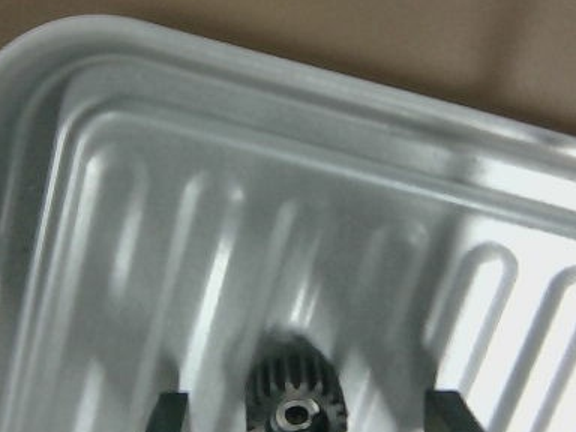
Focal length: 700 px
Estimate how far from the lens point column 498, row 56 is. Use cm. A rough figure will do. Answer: Roughly 14 cm.
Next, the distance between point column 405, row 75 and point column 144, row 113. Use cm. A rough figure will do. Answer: Roughly 5 cm.
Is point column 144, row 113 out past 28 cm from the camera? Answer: No.
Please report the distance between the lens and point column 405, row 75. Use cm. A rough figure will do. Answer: Roughly 14 cm.
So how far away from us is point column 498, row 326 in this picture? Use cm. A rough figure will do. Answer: Roughly 15 cm.
